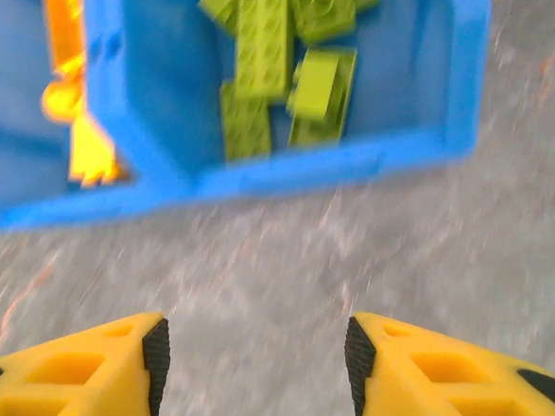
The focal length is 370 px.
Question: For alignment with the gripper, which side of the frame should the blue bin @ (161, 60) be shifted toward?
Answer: right

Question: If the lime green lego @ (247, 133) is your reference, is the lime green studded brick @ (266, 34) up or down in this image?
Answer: up

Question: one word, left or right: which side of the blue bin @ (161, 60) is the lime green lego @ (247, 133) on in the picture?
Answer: right

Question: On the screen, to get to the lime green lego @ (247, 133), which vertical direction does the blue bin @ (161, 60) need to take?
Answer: down

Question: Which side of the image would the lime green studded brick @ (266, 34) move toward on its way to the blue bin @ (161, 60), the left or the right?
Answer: left

